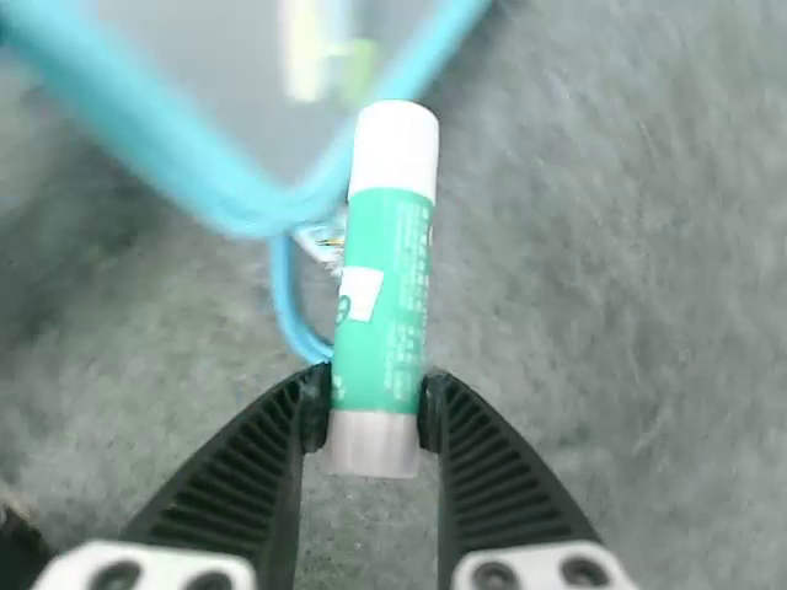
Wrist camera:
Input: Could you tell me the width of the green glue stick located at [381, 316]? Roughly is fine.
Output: Around 2 cm.
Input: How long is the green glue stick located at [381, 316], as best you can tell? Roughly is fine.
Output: Around 8 cm.
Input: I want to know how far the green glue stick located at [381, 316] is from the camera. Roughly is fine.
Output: Around 12 cm.
